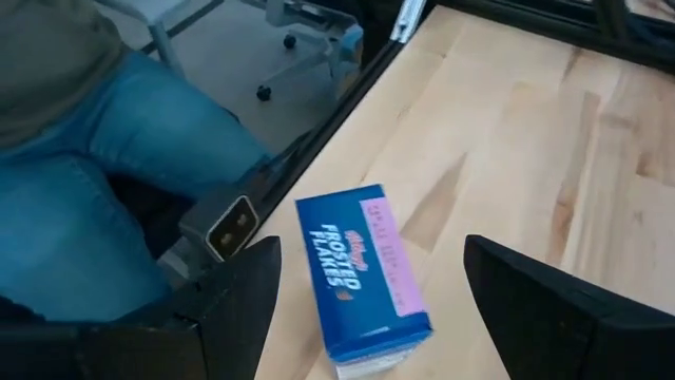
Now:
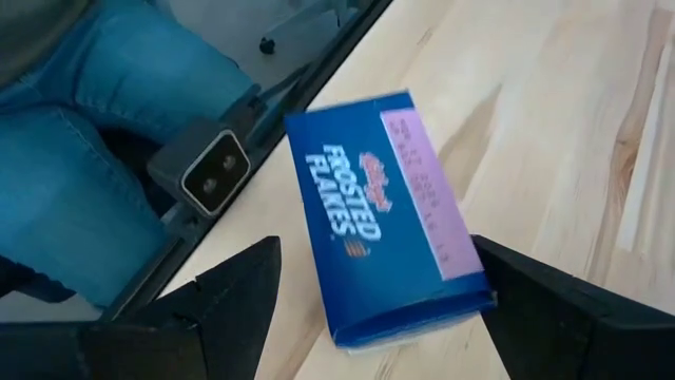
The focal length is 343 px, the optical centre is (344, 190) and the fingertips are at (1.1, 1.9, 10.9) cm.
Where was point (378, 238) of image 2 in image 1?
[358, 288]
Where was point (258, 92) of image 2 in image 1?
[267, 160]
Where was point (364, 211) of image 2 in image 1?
[349, 270]
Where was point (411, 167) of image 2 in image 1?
[381, 240]
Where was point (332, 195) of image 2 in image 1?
[328, 259]
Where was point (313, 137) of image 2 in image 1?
[315, 217]
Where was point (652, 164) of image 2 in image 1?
[585, 220]
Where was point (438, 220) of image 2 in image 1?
[397, 276]
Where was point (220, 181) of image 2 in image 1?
[234, 234]
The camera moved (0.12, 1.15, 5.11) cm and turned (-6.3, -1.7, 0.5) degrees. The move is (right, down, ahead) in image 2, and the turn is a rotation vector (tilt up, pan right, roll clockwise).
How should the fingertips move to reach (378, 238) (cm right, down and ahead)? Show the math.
Match in image 1: (358, 288)
Lens distortion: small, but the parallax is too slight for a reliable depth
Depth by eye: about 9.0 cm
Right of the camera = (x - centre x) * depth / focal length = (378 - 344) * 9.0 / 343 = 0.9 cm
Down from the camera = (y - centre y) * depth / focal length = (238 - 190) * 9.0 / 343 = 1.3 cm
Offset = (right, down, depth) - fingertips = (0.9, 1.3, 9.0) - (1.1, 1.9, 10.9) = (-0.2, -0.6, -1.9) cm
Between the fingers? maybe
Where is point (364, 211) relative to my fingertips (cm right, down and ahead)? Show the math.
Match in image 1: (349, 270)
Lens distortion: small
Without the rotation = (349, 270) rotated by (6.3, 1.7, -0.5) degrees = (360, 231)
Parallax in y = 231 - 211 = 20 px
Pixels from centre = 231 - 190 = 41 px
Depth = (focal length * move down - pixels from centre * move ahead) / parallax = (343 * 1.15 - 41 * 5.11) / 20 = (394.45 - 209.51) / 20 = 184.94 / 20 = 9.2 cm
Right of the camera = (x - centre x) * depth / focal length = (364 - 344) * 9.2 / 343 = 0.5 cm
Down from the camera = (y - centre y) * depth / focal length = (211 - 190) * 9.2 / 343 = 0.6 cm
Offset = (right, down, depth) - fingertips = (0.5, 0.6, 9.2) - (1.1, 1.9, 10.9) = (-0.6, -1.3, -1.7) cm
Between the fingers? maybe
